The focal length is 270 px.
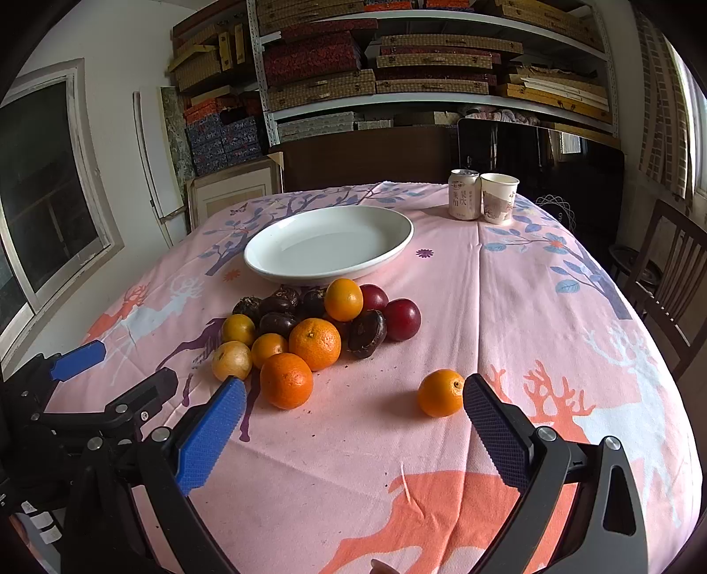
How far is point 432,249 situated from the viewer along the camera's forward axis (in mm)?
392

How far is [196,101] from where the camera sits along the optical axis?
112.0cm

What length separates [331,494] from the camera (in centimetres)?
14.6

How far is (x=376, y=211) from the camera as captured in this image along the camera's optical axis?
468 mm

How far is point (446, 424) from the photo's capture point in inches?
7.09

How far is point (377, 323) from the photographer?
0.769ft

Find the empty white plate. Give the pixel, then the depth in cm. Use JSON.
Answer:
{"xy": [329, 244], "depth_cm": 43.0}

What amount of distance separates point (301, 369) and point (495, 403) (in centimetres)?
15.1

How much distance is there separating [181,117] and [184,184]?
1.538 ft

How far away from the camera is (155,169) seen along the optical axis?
3.602 feet

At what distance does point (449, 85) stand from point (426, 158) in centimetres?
40.0

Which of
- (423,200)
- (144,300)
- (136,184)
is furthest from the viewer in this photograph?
(136,184)

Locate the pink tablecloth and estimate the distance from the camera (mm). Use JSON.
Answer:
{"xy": [507, 309], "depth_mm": 265}

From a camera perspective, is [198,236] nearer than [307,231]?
No

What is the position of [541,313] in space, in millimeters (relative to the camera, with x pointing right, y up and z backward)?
(204, -14, -249)

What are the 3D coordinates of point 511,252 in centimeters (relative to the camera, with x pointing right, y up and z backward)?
(23.1, 7.3, -35.4)

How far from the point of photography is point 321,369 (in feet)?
0.769

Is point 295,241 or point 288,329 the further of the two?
point 295,241

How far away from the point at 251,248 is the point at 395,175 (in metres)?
1.000
